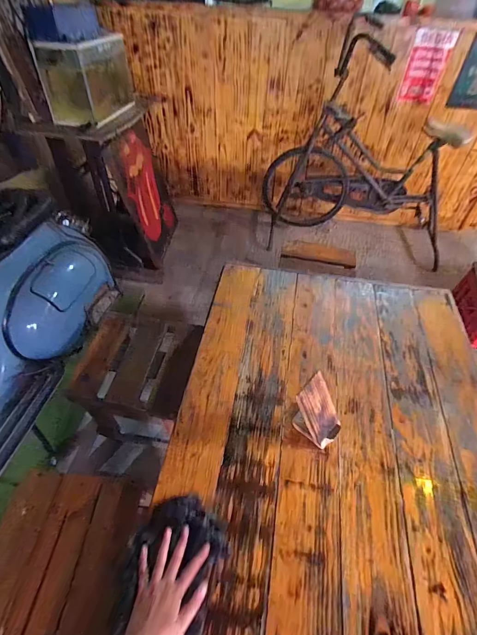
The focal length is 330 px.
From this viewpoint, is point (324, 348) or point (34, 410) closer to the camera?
point (324, 348)

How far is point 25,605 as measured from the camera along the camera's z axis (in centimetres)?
63.1

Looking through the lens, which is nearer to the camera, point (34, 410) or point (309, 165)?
point (34, 410)

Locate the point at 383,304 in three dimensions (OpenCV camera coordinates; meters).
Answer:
(0.418, -0.037, 0.958)

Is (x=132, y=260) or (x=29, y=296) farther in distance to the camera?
(x=132, y=260)

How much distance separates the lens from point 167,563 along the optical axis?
54.1 cm

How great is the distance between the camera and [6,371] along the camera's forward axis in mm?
1066

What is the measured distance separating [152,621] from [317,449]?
39.1 centimetres

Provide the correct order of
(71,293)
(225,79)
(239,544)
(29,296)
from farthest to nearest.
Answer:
(225,79), (71,293), (29,296), (239,544)

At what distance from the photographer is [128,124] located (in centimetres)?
150.8

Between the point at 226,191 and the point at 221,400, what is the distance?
1779mm

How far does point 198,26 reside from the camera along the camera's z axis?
167.3 centimetres

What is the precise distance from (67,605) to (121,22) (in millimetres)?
2405

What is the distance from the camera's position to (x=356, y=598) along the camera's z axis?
0.531 metres

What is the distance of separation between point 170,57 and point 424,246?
175.4cm

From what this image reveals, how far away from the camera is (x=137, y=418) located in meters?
1.243

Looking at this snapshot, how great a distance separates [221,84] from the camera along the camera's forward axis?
1.834 m

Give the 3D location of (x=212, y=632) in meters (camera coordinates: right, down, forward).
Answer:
(-0.040, 0.479, 0.504)

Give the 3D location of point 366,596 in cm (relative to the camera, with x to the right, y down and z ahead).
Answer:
(20.6, 44.8, 53.2)

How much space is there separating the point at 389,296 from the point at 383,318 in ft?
0.323

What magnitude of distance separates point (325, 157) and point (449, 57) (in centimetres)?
66.3

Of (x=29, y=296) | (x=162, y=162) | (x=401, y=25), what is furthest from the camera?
(x=162, y=162)

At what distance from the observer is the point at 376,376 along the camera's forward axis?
2.633ft
